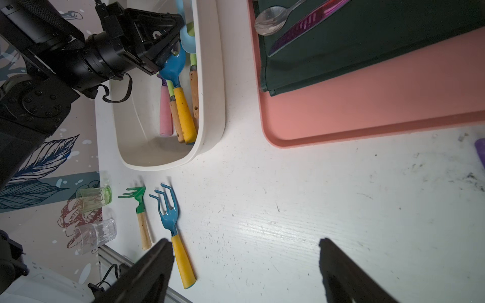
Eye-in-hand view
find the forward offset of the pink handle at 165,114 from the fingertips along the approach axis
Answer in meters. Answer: 0.303 meters along the approach axis.
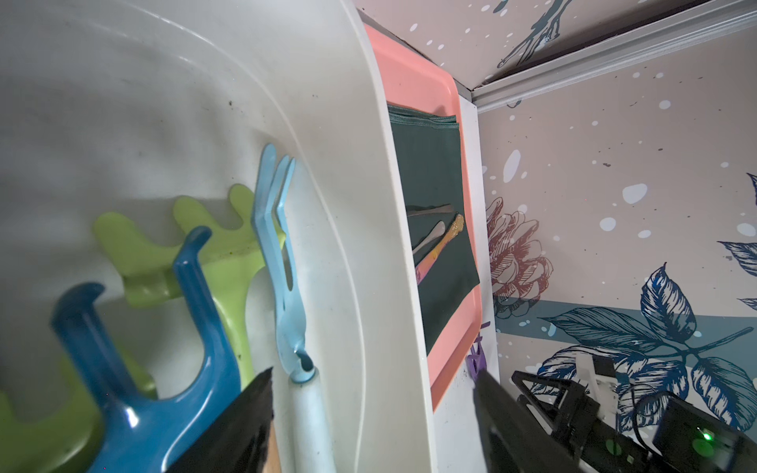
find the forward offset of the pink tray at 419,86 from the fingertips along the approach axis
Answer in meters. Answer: 0.316 meters along the approach axis.
